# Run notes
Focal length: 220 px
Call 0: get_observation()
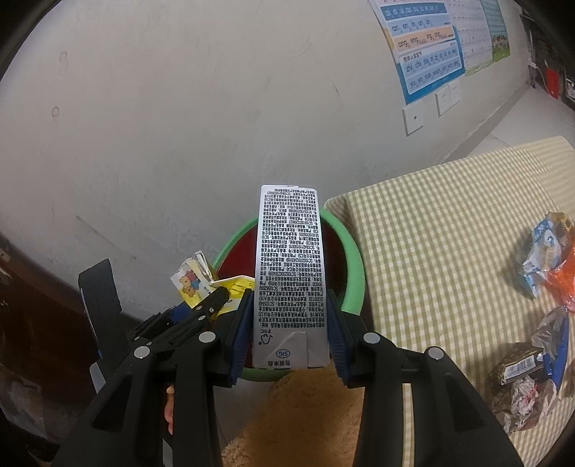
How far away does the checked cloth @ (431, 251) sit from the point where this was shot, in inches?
8.6 inches
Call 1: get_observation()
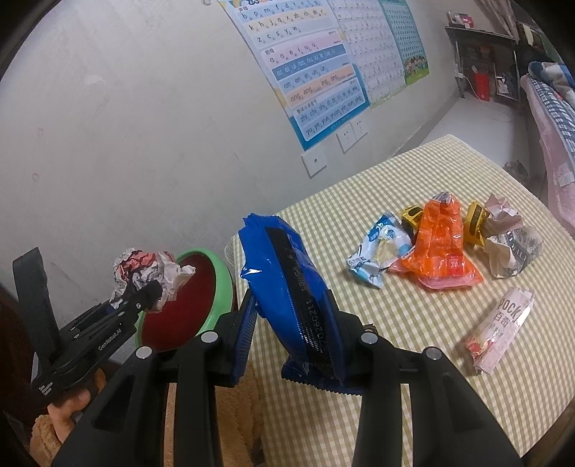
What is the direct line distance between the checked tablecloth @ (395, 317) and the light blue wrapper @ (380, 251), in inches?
3.2 inches
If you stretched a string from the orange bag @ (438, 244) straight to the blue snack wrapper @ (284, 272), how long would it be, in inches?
8.0 inches
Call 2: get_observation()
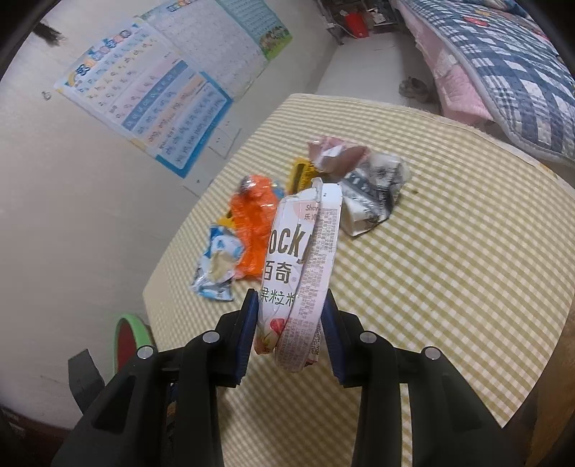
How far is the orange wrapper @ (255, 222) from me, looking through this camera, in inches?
9.2 inches
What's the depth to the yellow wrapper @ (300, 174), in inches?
9.1 inches
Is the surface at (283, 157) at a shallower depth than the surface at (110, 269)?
Yes
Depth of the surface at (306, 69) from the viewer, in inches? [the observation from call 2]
43.4 inches
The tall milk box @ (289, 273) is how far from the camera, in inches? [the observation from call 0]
4.7 inches
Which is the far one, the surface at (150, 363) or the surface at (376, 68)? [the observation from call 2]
The surface at (376, 68)
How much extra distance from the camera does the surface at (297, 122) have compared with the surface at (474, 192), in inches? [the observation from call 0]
7.4 inches
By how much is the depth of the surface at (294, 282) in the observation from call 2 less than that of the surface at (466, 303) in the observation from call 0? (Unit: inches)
2.6 inches
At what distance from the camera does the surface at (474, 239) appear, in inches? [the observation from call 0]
7.6 inches
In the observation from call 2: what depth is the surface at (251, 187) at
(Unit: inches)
8.8 inches
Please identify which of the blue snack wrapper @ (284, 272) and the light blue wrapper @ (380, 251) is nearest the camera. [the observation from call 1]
The blue snack wrapper
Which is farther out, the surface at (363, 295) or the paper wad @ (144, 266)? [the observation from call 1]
The surface at (363, 295)
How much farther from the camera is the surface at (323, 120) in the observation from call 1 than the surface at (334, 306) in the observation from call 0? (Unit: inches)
21.9 inches
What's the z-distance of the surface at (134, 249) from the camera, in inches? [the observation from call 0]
17.1 inches
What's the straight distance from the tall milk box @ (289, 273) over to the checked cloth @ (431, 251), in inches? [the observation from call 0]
7.6 inches
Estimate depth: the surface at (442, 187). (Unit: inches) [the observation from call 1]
11.7 inches
